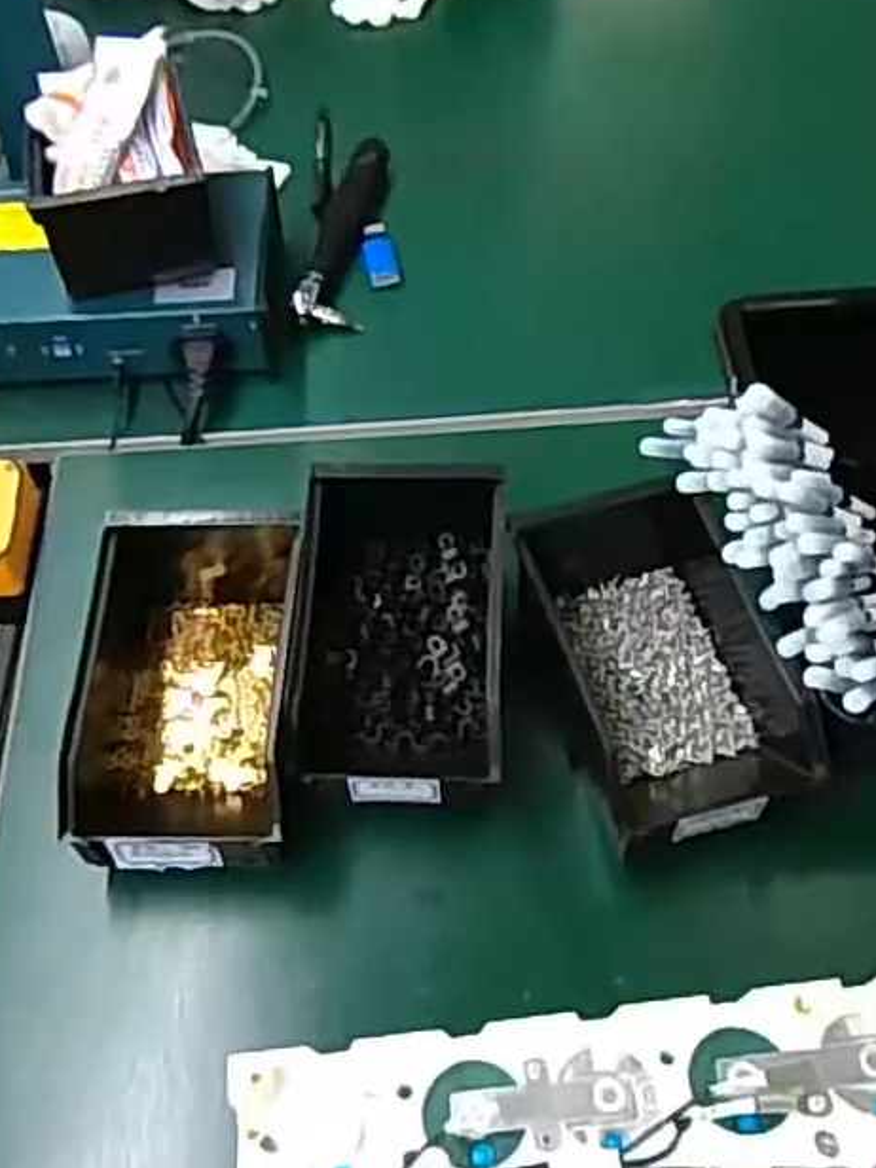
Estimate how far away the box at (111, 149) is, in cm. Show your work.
Endpoints: (104, 36), (175, 282)
True span ≈ 16.4 cm
Span in pixels = sqrt((175 - 104)^2 + (282 - 36)^2) = 256 px
Focal length ≈ 1140 px
Distance from the camera = focal length * true span / span in pixels = 1140 * 16.4 / 256 = 73.0 cm
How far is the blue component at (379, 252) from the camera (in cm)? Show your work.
Endpoints: (369, 224), (387, 290)
True span ≈ 4.8 cm
Span in pixels = sqrt((387 - 369)^2 + (290 - 224)^2) = 68 px
Distance from the camera = focal length * true span / span in pixels = 1140 * 4.8 / 68 = 80.5 cm
